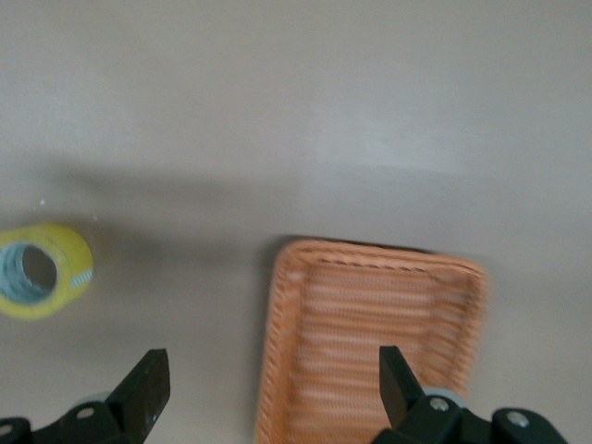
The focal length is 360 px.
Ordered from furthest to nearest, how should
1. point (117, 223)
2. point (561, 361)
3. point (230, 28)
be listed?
1. point (561, 361)
2. point (117, 223)
3. point (230, 28)

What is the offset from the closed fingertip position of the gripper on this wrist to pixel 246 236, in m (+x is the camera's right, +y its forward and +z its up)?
(-0.055, 0.290, 0.043)

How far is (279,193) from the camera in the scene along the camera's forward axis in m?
0.446

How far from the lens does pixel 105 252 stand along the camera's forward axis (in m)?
0.458

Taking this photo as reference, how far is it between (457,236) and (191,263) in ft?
1.123

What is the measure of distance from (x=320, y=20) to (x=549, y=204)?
14.40 inches

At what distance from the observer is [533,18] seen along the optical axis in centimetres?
41.8

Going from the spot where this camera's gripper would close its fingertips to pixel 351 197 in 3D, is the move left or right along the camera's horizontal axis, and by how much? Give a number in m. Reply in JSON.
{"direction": "right", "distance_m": 0.078}

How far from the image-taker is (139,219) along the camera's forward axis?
0.451 metres

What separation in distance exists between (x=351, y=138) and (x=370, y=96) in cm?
5.4

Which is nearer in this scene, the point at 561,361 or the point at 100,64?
the point at 100,64

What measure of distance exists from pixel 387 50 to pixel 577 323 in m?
0.438

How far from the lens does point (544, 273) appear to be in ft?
1.529

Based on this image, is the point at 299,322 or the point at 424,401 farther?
the point at 299,322

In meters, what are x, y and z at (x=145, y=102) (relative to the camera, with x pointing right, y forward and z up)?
(-0.183, 0.428, 0.146)

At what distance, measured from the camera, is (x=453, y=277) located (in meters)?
0.429

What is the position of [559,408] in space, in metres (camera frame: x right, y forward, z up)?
(0.364, 0.495, -0.258)

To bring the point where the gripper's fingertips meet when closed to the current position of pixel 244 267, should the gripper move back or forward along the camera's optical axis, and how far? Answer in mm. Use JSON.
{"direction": "forward", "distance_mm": 296}

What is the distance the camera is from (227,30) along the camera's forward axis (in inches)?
16.39

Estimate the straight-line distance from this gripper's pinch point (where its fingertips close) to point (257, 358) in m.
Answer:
0.337

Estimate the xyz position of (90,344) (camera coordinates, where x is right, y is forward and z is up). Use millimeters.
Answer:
(-277, 471, -161)

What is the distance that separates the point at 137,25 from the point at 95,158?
0.165 metres

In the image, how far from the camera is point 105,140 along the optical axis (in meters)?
0.434

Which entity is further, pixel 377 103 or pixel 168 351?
pixel 168 351

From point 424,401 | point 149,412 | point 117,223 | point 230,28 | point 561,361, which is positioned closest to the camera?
point 424,401

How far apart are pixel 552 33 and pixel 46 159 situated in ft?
2.066

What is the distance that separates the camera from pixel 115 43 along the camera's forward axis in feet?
1.368
